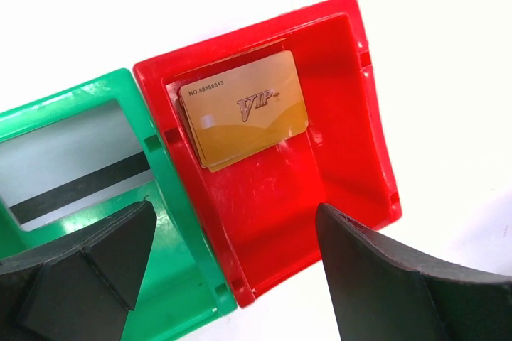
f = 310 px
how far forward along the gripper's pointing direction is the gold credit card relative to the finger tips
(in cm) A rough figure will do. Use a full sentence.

For the fingertips to be even with the gold credit card, the arm must advance 9 centimeters.

